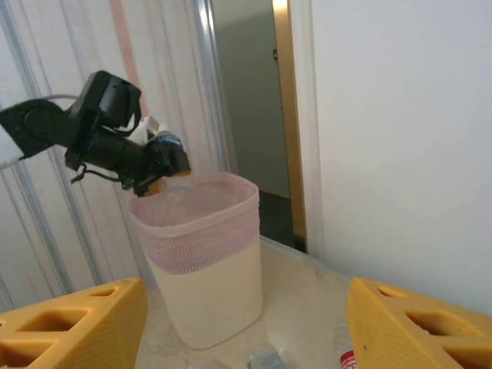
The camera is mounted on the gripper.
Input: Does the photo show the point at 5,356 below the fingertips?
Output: Yes.
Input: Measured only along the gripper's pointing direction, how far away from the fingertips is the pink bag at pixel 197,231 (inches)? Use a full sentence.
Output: The gripper's remaining advance to be level with the pink bag at pixel 197,231 is 14 inches.
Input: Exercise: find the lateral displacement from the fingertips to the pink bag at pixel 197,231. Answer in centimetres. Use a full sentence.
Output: Centering the tool tip on the pink bag at pixel 197,231 calls for a sideways translation of 9 centimetres to the left.
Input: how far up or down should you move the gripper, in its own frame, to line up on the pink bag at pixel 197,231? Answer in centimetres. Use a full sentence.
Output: The up/down offset of the pink bag at pixel 197,231 from the tool axis, in the gripper's frame, is 24 centimetres down.
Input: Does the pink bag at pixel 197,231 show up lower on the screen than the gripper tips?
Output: No.
